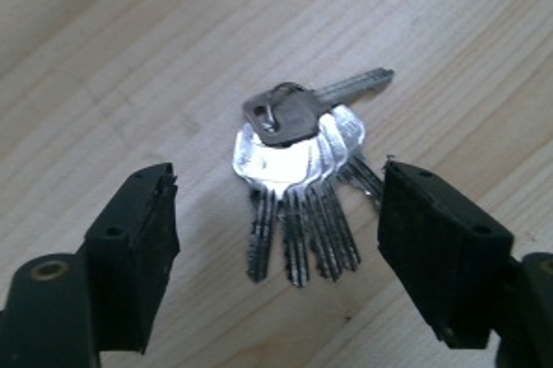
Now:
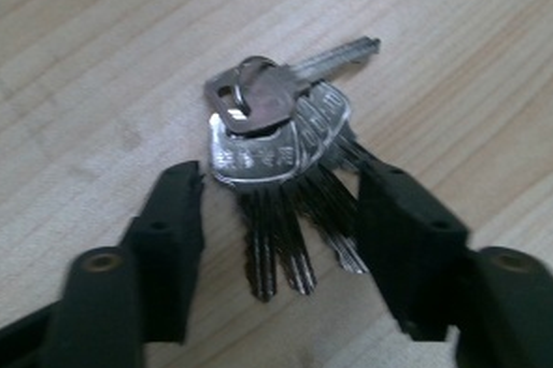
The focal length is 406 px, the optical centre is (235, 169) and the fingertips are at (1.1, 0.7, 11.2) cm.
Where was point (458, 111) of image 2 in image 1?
[469, 84]
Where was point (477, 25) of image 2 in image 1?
[481, 8]
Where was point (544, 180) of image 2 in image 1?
out of view
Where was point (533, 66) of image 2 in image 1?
[537, 39]
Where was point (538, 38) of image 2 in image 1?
[541, 14]
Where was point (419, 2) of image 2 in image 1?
out of view
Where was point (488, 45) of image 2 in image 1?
[493, 25]
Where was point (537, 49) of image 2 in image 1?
[540, 24]
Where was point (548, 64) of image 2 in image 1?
[551, 36]
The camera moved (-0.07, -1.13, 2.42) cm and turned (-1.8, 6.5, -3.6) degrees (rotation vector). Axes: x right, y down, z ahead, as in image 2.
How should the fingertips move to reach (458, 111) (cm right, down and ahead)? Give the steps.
Same point in image 1: (469, 84)
Lens distortion: small
Corrected for the turn = (469, 84) rotated by (1.8, -6.5, 3.6) degrees = (417, 89)
Shift in x = 417 - 458 = -41 px
Pixels from centre = 417 - 235 = 182 px
Depth = (focal length · move right - pixels from centre · move ahead) / shift = (406 · (-0.07) - 182 · 2.42) / (-41) = (-28.42 - 440.44) / (-41) = -468.86 / (-41) = 11.4 cm
Right of the camera = (x - centre x) · depth / focal length = (458 - 235) · 11.4 / 406 = 6.3 cm
Down from the camera = (y - centre y) · depth / focal length = (111 - 169) · 11.4 / 406 = -1.6 cm
From the fingertips = (right, down, depth) - fingertips = (6.3, -1.6, 11.4) - (1.1, 0.7, 11.2) = (5.2, -2.3, 0.2) cm
If I closed now, would that point be between the fingertips? no
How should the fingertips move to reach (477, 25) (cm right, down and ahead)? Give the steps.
Same point in image 1: (481, 8)
Lens distortion: small
Corrected for the turn = (481, 8) rotated by (1.8, -6.5, 3.6) degrees = (434, 17)
Shift in x = 434 - 477 = -43 px
Pixels from centre = 434 - 235 = 199 px
Depth = (focal length · move right - pixels from centre · move ahead) / shift = (406 · (-0.07) - 199 · 2.42) / (-43) = (-28.42 - 481.58) / (-43) = -510 / (-43) = 11.9 cm
Right of the camera = (x - centre x) · depth / focal length = (477 - 235) · 11.9 / 406 = 7.1 cm
Down from the camera = (y - centre y) · depth / focal length = (25 - 169) · 11.9 / 406 = -4.2 cm
From the fingertips = (right, down, depth) - fingertips = (7.1, -4.2, 11.9) - (1.1, 0.7, 11.2) = (6.0, -4.9, 0.7) cm
If I closed now, would that point be between the fingertips? no
